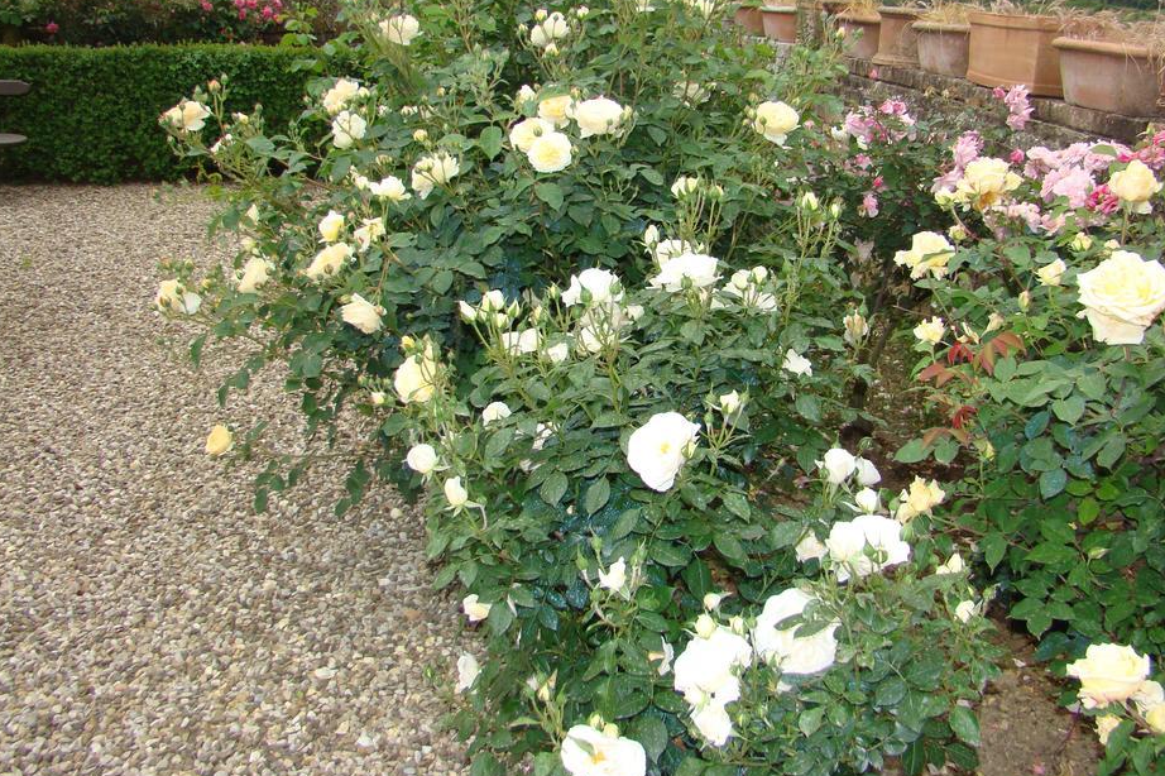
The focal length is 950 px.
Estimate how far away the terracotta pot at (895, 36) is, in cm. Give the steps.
Endpoints: (895, 7), (895, 66)
Actual size ~ 32.8 cm
Size in the image = 66 - 7 = 59 px
Depth = focal length * actual size / size in the image = 950 * 32.8 / 59 = 528.1 cm
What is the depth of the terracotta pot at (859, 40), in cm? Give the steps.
Endpoints: (859, 15), (859, 59)
Actual size ~ 27.3 cm
Size in the image = 59 - 15 = 44 px
Depth = focal length * actual size / size in the image = 950 * 27.3 / 44 = 589.4 cm
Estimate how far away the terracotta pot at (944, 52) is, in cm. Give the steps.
Endpoints: (941, 21), (942, 75)
Actual size ~ 26.4 cm
Size in the image = sqrt((942 - 941)**2 + (75 - 21)**2) = 54 px
Depth = focal length * actual size / size in the image = 950 * 26.4 / 54 = 464.4 cm
